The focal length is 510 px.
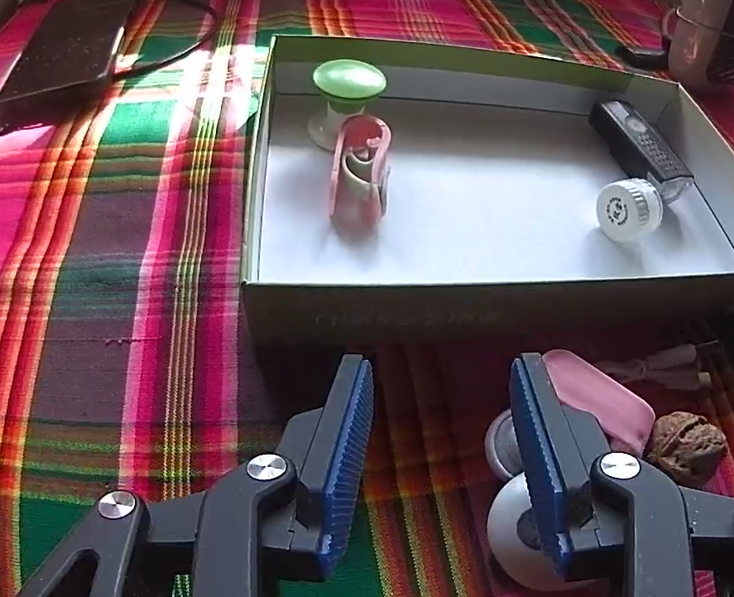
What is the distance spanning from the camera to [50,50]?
0.798 ft

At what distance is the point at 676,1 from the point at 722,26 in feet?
1.030

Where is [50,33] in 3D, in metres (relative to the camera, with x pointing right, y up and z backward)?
(-0.219, 0.164, -0.258)

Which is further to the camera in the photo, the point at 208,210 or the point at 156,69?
the point at 156,69

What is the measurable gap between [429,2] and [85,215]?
0.302 metres

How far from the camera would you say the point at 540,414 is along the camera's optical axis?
9.2 cm

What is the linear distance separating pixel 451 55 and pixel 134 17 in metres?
0.235

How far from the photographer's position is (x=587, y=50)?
337mm

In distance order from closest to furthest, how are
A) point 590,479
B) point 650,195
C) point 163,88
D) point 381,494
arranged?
point 590,479
point 381,494
point 650,195
point 163,88

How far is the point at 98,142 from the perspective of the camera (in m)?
0.216

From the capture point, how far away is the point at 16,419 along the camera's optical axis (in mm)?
141

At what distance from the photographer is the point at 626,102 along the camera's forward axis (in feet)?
0.842

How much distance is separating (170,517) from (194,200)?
15.2cm

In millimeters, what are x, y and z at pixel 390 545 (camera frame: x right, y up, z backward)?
(5, -72, -136)

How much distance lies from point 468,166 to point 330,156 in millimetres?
64

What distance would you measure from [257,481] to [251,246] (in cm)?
9.1

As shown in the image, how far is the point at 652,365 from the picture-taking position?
0.165 m

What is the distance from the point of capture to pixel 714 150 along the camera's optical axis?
22.5 cm

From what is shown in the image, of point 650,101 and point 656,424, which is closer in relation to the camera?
point 656,424

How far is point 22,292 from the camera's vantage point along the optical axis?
0.167 metres

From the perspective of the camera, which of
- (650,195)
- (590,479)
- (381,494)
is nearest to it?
(590,479)

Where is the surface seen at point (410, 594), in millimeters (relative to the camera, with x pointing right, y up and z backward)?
(9, -85, -128)

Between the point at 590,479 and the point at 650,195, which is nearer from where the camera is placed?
the point at 590,479
